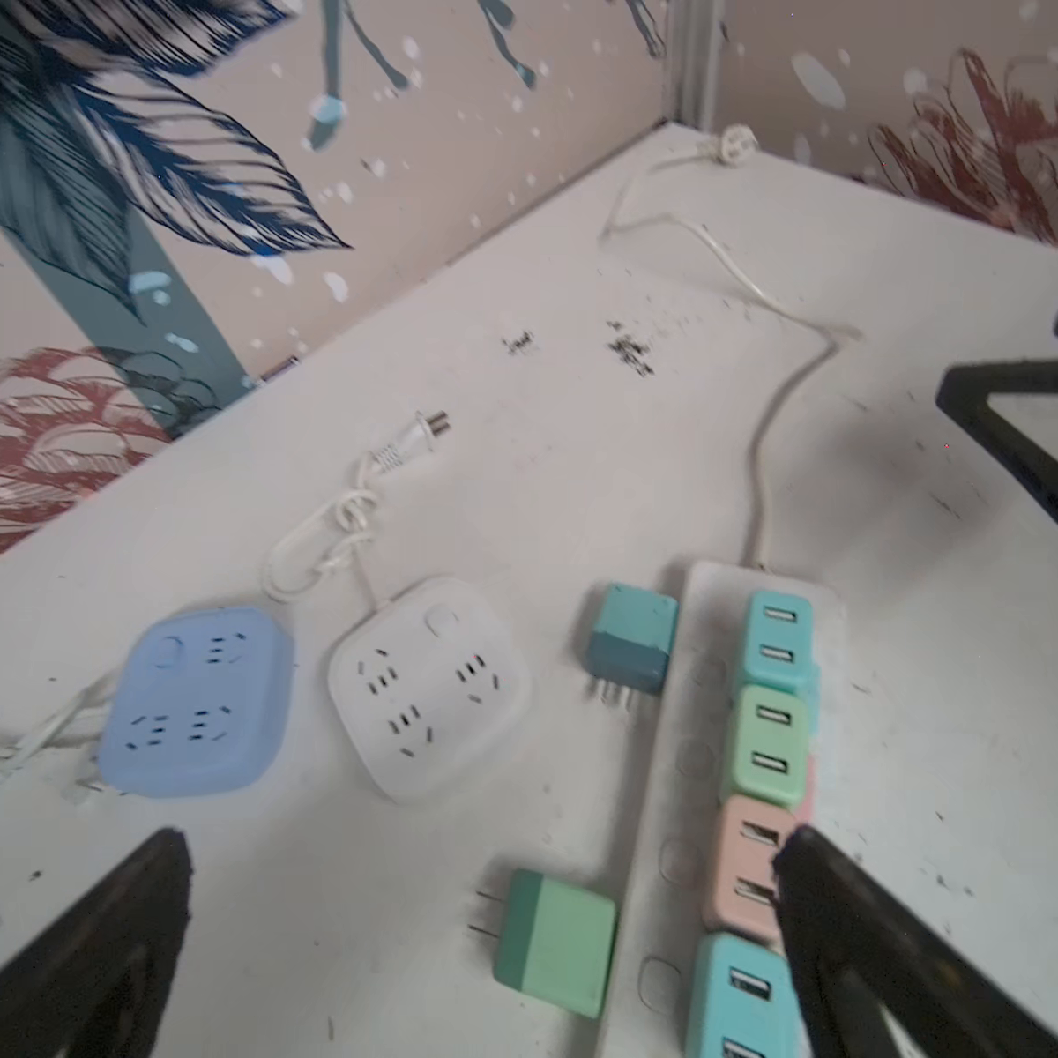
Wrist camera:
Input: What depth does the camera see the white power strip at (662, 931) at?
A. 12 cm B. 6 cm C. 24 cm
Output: C
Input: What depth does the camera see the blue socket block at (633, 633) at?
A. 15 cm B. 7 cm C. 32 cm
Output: C
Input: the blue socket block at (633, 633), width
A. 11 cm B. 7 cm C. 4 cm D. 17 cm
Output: C
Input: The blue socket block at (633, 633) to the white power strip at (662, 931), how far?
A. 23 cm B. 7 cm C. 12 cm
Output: C
